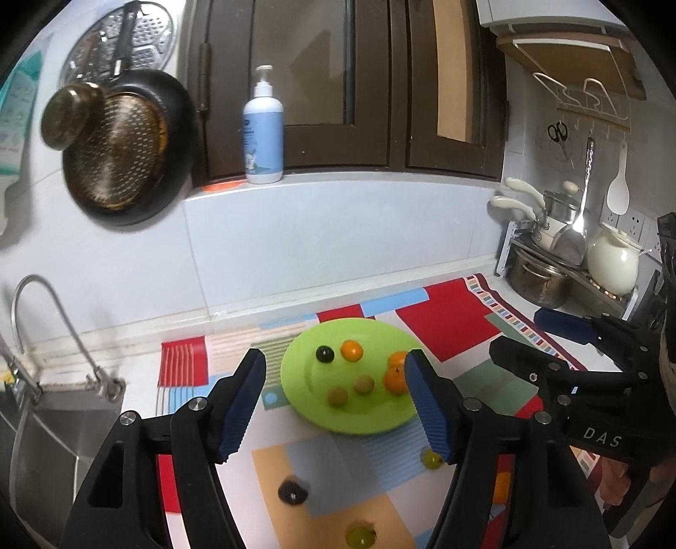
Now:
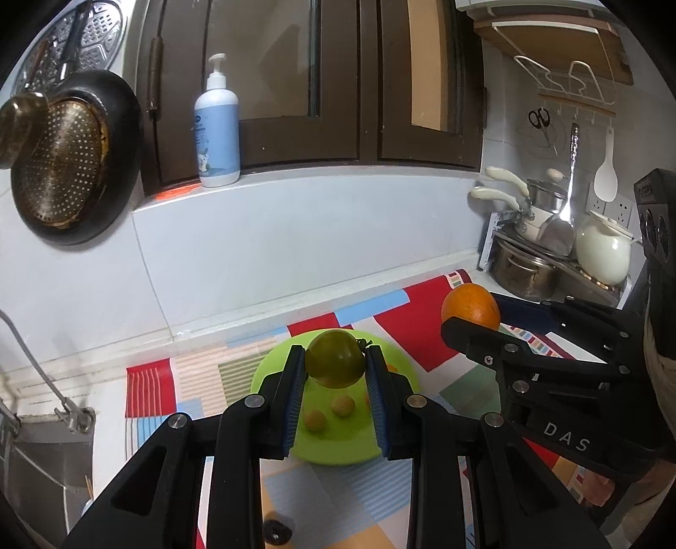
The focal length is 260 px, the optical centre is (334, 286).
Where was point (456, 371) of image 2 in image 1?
[468, 363]
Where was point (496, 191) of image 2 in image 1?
[514, 201]
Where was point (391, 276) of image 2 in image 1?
[413, 275]
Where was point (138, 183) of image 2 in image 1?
[189, 176]
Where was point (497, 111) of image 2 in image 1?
[518, 124]
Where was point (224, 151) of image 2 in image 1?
[270, 153]
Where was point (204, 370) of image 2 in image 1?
[237, 348]
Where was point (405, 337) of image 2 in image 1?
[423, 330]
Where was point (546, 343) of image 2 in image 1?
[552, 345]
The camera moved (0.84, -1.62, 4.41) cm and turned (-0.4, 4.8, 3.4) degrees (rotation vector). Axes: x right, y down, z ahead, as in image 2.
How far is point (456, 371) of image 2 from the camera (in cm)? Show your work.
Same point in image 1: (468, 363)
Lens distortion: too large to triangulate
Depth by eye ~ 34.6 cm
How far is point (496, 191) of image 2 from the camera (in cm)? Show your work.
Same point in image 1: (514, 201)
Lens distortion: too large to triangulate
Depth by eye ~ 45.9 cm
